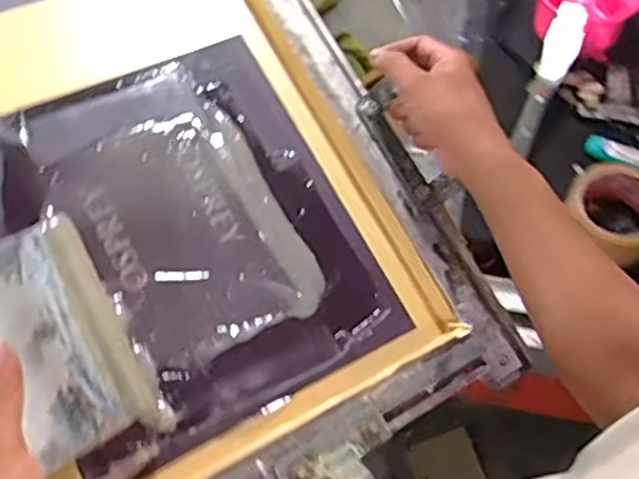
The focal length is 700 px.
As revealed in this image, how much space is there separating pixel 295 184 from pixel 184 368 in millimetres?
173

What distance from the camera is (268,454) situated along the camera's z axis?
482 millimetres

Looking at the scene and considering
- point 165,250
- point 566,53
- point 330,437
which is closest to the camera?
point 330,437

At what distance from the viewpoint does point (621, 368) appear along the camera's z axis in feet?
1.538

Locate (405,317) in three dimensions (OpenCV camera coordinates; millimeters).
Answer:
(70, 63, 567)

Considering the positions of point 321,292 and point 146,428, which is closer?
point 146,428

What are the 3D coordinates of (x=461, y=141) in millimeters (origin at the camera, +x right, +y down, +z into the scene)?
(105, -72, 514)

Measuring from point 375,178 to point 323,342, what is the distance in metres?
0.144

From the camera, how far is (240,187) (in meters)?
0.579

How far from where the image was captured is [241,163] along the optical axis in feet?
1.921

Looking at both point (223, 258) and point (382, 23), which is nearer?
point (223, 258)

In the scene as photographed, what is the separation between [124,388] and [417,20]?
63.2 centimetres

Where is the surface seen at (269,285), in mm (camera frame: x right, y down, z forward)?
(-39, 36, 553)

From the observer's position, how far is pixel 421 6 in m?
0.911

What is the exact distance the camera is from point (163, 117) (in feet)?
1.962

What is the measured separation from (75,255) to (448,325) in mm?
287

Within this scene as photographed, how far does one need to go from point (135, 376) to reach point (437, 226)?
26.4cm

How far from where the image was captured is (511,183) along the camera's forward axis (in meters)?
0.507

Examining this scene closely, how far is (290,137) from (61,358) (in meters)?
0.272

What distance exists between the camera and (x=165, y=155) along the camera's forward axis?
58.3 cm

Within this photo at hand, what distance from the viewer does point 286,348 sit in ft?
1.766

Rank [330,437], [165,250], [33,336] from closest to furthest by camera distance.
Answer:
1. [33,336]
2. [330,437]
3. [165,250]

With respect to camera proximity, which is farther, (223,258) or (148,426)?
(223,258)
